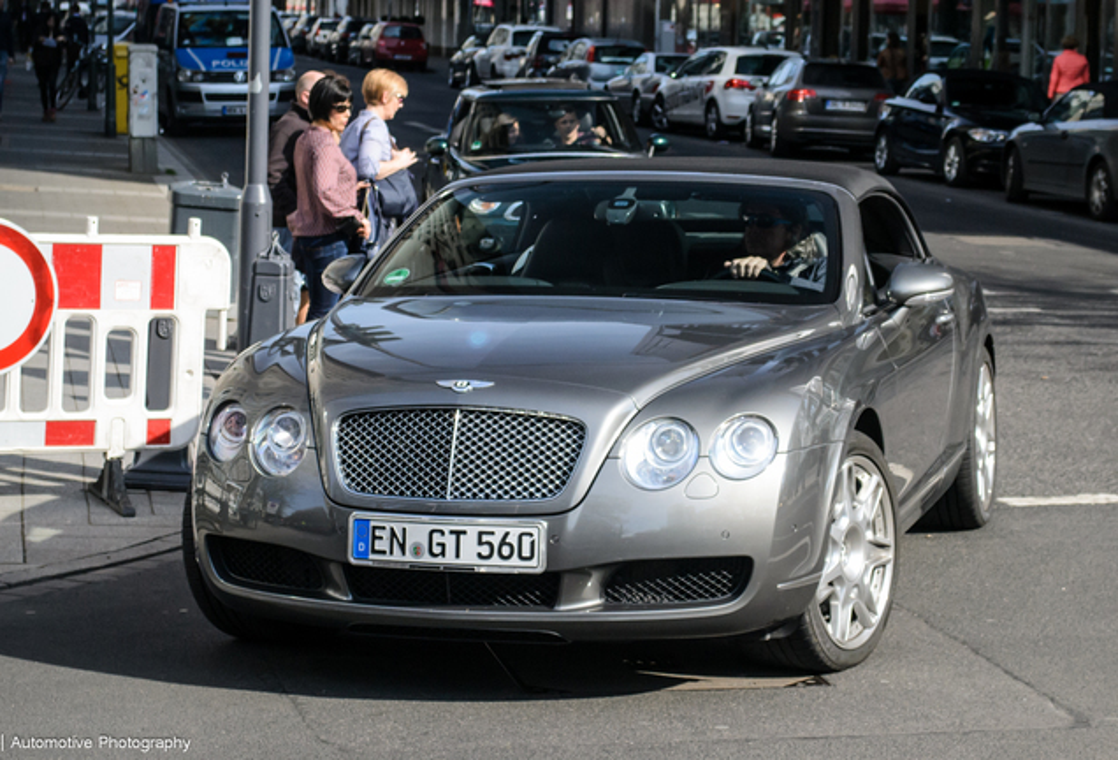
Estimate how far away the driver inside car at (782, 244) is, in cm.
579.7
